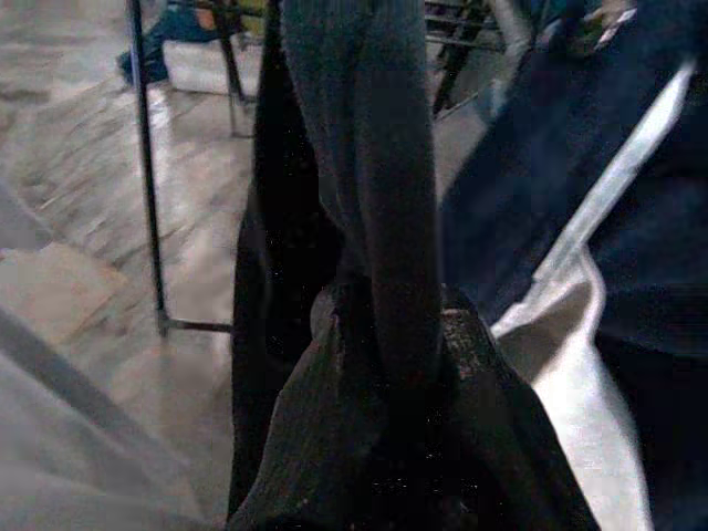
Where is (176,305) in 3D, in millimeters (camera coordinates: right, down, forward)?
(-358, 91, 904)

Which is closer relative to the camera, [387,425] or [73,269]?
[387,425]

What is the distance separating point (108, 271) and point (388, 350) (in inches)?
39.45

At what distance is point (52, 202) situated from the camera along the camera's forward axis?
1019mm

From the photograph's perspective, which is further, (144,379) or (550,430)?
(144,379)

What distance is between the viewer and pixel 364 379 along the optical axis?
0.191ft

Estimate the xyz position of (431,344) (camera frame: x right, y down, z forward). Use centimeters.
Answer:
(1.1, 1.1, 6.1)

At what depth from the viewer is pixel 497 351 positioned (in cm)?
6.3

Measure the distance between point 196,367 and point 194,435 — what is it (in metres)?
0.121

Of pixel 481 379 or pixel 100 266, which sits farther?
pixel 100 266

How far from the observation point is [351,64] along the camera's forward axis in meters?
0.059

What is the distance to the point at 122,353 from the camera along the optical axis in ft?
2.713

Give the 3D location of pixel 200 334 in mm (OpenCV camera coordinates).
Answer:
(-297, 143, 869)

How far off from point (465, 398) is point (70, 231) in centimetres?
111.9

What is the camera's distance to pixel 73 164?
110.6cm

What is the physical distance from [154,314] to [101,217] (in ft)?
0.985

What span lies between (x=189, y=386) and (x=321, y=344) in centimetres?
83.3

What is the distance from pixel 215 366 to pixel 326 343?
83.8 cm

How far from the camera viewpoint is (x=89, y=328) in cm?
84.8

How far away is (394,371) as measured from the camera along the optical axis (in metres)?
0.062

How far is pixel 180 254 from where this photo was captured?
0.976m
